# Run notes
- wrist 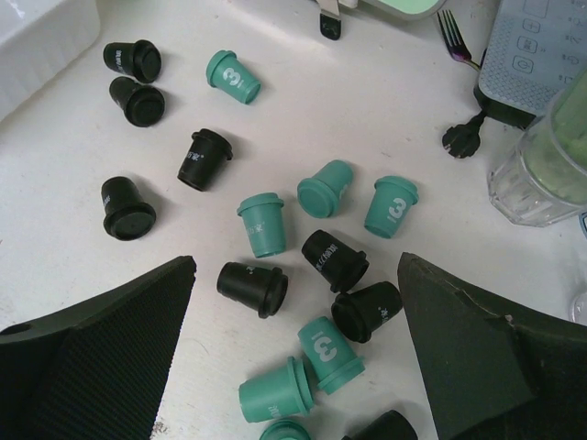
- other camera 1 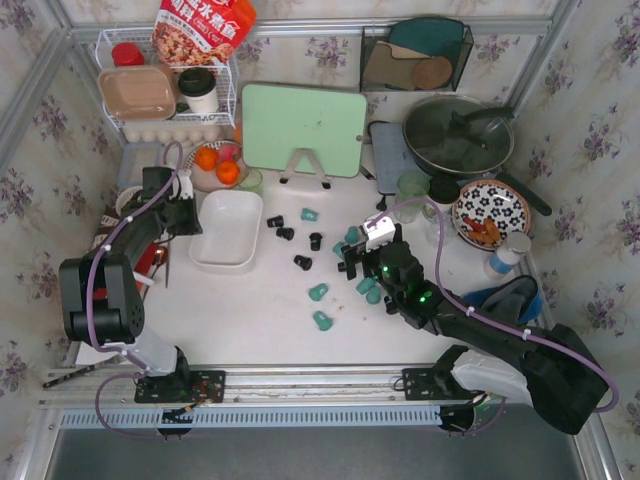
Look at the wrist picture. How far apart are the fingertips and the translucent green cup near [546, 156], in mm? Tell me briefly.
I estimate 207 mm.

